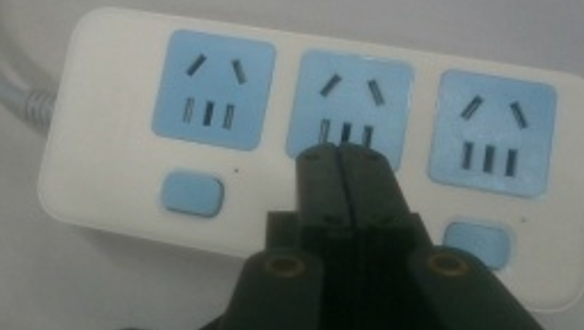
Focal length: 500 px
measured depth of the strip at (117, 159) (cm):
15
measured depth of point (163, 319) (cm):
18
measured depth of point (163, 232) (cm):
15
